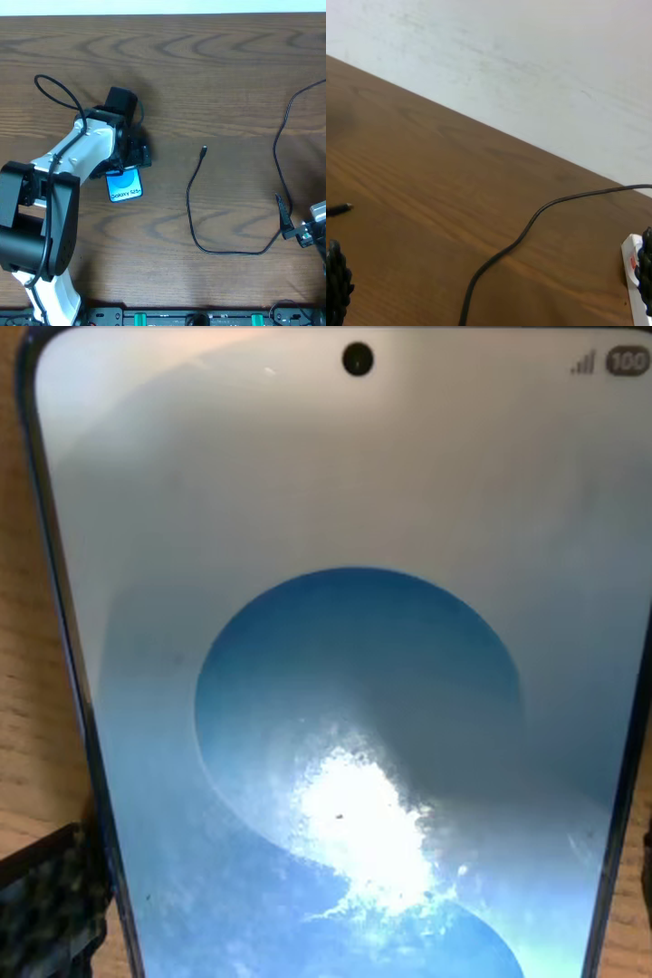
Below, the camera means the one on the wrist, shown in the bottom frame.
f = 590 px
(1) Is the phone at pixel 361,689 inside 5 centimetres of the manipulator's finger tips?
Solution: yes
